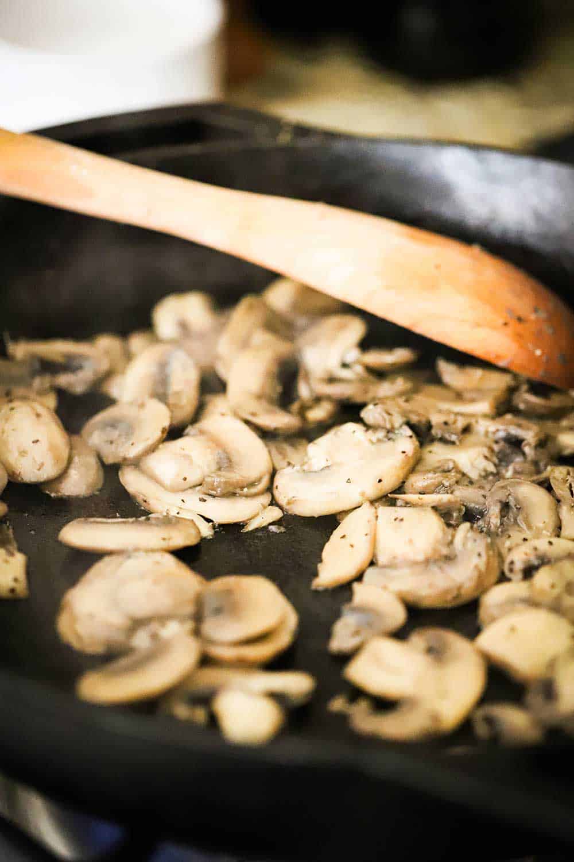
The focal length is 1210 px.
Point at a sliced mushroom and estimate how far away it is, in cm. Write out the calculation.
Location: (191, 500)
Edge pixels: (122, 484), (258, 512)
Span in the image = √((258 - 122)² + (512 - 484)²) = 139 px
Actual span ≈ 3.3 cm
Distance from the camera = focal length · actual span / span in the image = 1210 · 3.3 / 139 = 28.7 cm
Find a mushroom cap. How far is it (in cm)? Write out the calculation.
Location: (346, 470)
Edge pixels: (275, 498), (417, 441)
Span in the image = √((417 - 275)² + (498 - 441)²) = 153 px
Actual span ≈ 3.6 cm
Distance from the camera = focal length · actual span / span in the image = 1210 · 3.6 / 153 = 28.5 cm
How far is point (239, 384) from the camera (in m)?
0.313
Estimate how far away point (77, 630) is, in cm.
25.1
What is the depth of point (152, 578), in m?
0.257
